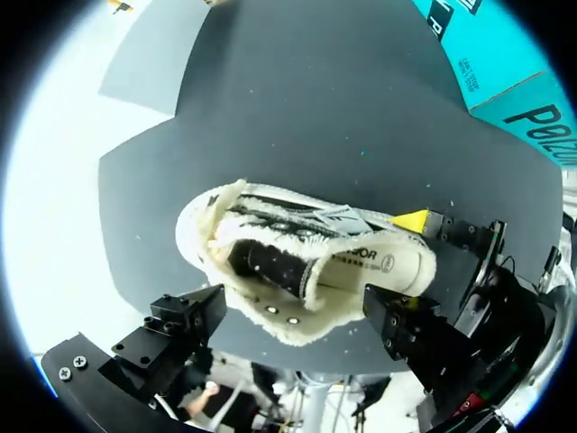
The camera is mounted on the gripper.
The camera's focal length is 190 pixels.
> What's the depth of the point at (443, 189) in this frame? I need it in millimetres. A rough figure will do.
157 millimetres
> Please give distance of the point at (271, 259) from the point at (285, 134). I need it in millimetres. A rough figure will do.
130 millimetres
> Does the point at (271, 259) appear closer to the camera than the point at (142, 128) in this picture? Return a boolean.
true
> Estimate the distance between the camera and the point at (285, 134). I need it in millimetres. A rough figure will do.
188 millimetres
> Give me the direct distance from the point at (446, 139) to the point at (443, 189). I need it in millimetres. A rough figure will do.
59 millimetres
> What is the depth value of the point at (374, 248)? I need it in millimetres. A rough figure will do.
166 millimetres
